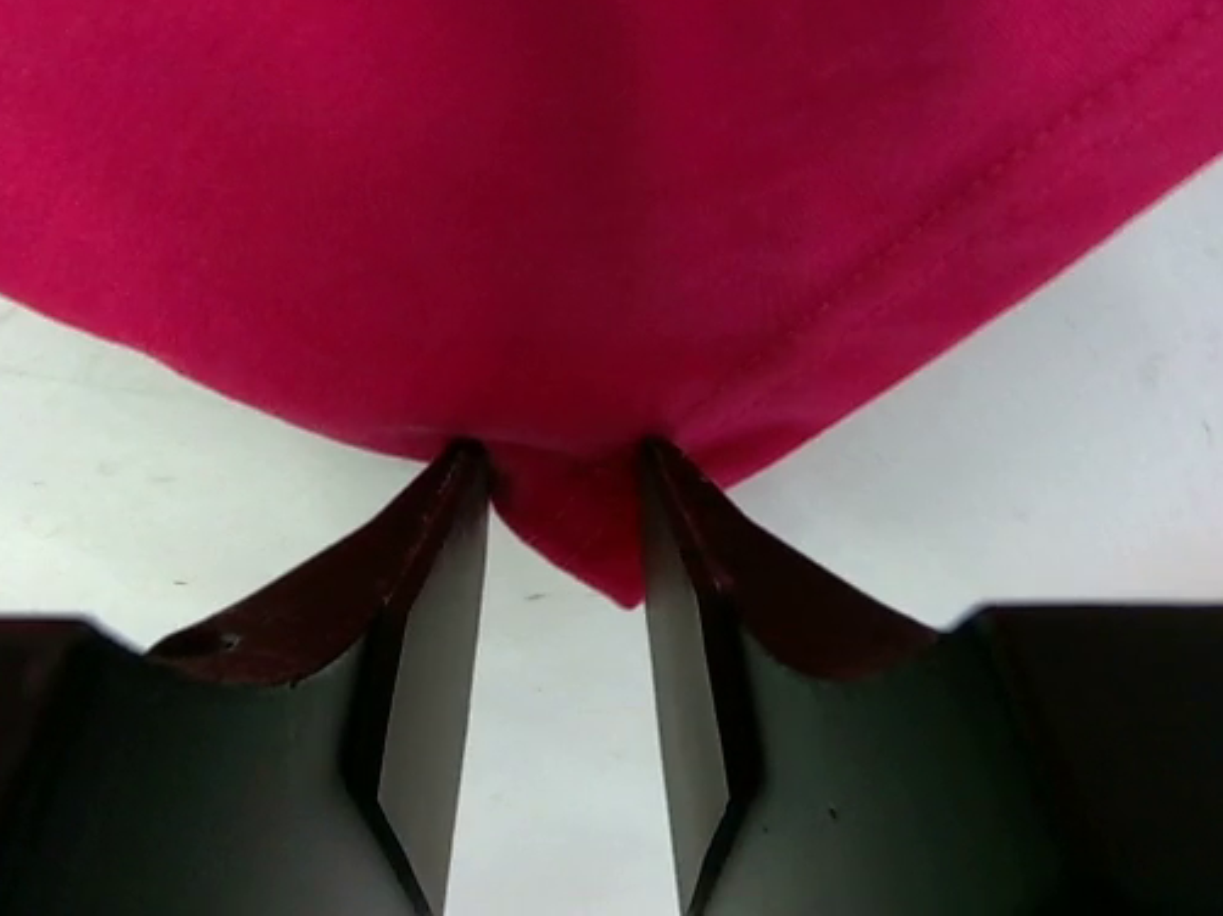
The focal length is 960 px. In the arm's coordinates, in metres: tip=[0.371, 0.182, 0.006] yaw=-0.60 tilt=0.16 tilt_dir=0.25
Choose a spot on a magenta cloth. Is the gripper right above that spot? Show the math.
Magenta cloth: at (544, 101)
Spot straight below the gripper: (559, 461)
Offset right in the picture ≈ 0.000 m
Offset up in the picture ≈ 0.060 m
Picture right, in the arm's axes = (cos(yaw), sin(yaw)) = (cos(-0.60), sin(-0.60)) = (0.825, -0.565)
Picture up, in the arm's axes = (-sin(yaw), cos(yaw)) = (0.565, 0.825)
Move = offset right × picture right + offset up × picture up = 0.000 × (0.825, -0.565) + 0.060 × (0.565, 0.825) = (0.034, 0.049) m
Goal = tip + move = (0.371, 0.182) + (0.034, 0.049) = (0.405, 0.231) m
Distance to move = √(0.034² + 0.049²) = 0.060 m
Lined up (within 0.02 m)? 0.060 ≥ 0.02, so no
